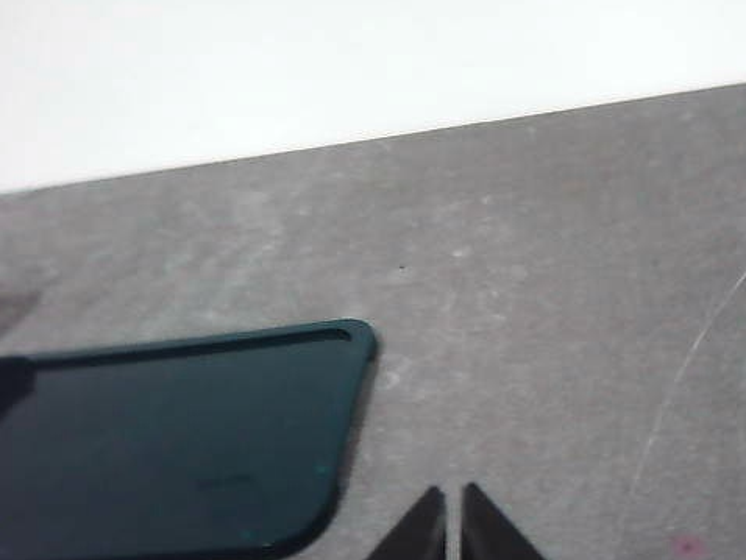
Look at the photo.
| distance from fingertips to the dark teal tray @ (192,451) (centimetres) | 24.3 |
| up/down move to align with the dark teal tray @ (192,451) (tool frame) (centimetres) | down: 9.7 |
